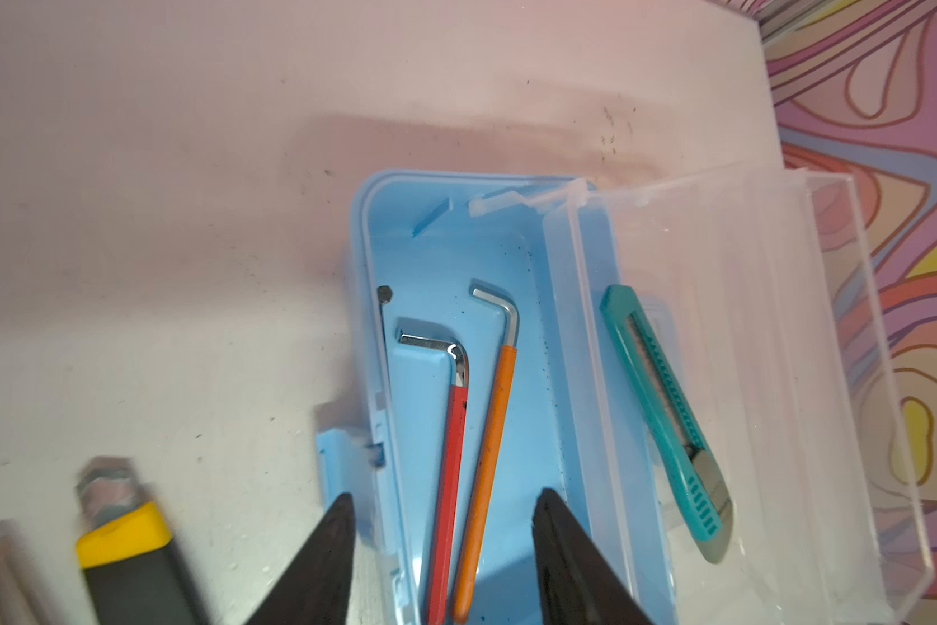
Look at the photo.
Operator: If air were blown at the yellow-black utility knife located at (129, 553) from the outside inward toward the photo's middle, which way would the yellow-black utility knife located at (129, 553) be pushed, right or left? Answer in JSON.
Robot: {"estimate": "right"}
Operator: To line the yellow-black utility knife located at (129, 553) up horizontally with the teal utility knife located at (663, 415) in the image, which way should it not slide, left or right? Answer in JSON.
Robot: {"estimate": "left"}
